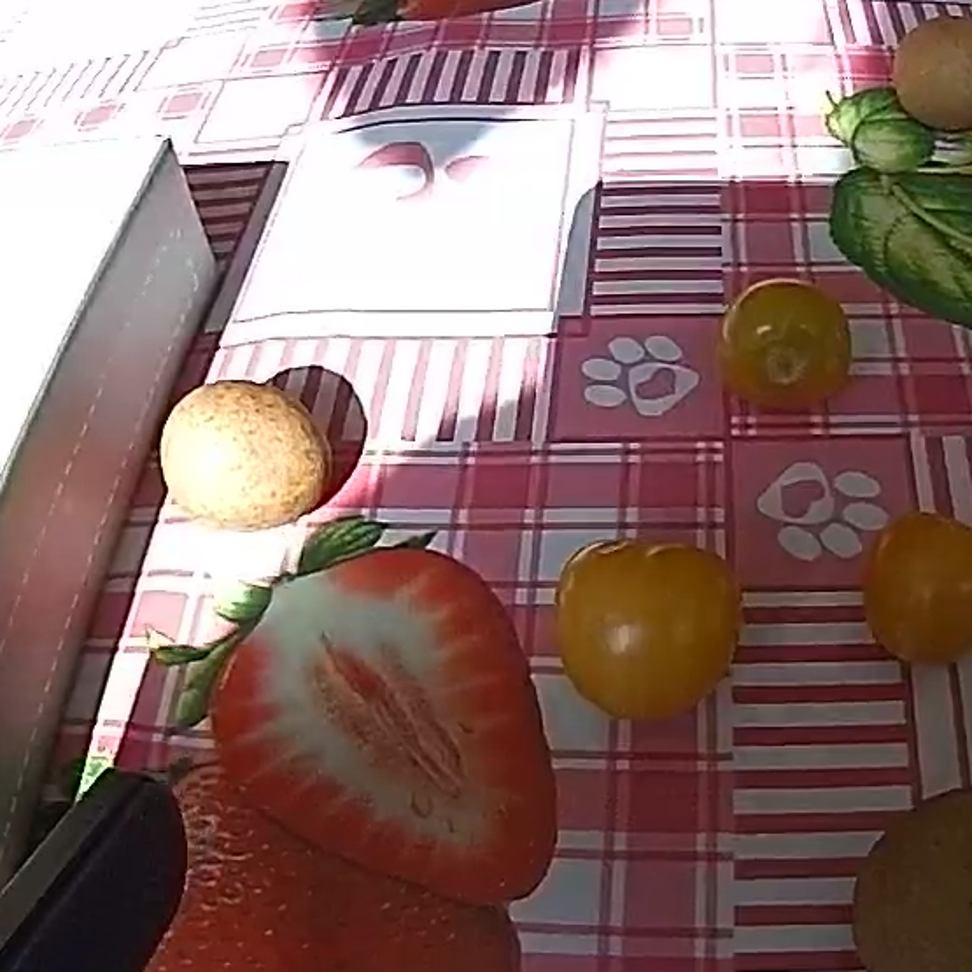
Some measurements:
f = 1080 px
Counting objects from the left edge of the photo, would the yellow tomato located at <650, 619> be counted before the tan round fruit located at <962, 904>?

yes

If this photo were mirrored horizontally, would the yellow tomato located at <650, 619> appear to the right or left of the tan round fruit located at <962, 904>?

right

